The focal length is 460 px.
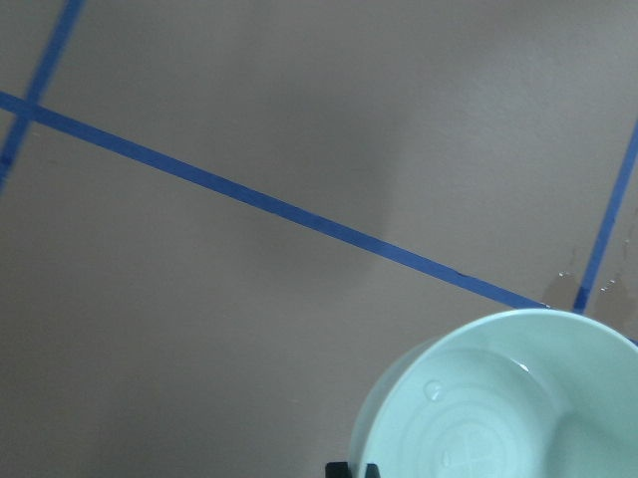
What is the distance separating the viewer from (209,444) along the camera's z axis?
1.007 feet

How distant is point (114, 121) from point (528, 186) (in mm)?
286

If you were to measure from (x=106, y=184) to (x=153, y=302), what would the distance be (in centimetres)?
8.1

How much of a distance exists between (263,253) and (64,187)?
13.1cm

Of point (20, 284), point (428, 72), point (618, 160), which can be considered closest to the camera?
point (20, 284)

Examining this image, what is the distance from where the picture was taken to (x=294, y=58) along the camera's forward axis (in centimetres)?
30.8

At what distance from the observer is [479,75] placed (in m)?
0.326

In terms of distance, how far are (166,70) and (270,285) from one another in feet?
0.507

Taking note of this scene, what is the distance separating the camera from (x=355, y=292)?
31.8 cm

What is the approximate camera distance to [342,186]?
1.033 feet

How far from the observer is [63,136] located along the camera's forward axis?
0.949 feet

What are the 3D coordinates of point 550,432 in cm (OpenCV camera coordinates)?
(10.3, 8.6, 20.6)

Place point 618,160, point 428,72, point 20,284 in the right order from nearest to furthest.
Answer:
point 20,284 → point 428,72 → point 618,160

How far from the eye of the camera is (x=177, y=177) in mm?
300

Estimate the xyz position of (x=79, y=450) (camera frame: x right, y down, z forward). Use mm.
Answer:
(-154, 135, 295)

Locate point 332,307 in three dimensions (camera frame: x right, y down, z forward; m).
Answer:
(0.009, 0.045, 0.316)

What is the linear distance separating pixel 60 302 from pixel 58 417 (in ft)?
0.242

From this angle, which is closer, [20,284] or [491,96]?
[20,284]

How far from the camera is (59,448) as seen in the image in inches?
11.56

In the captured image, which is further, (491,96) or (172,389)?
(491,96)

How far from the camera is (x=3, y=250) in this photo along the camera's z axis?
0.939 ft

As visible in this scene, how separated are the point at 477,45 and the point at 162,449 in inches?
13.73

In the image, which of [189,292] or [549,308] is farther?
[549,308]
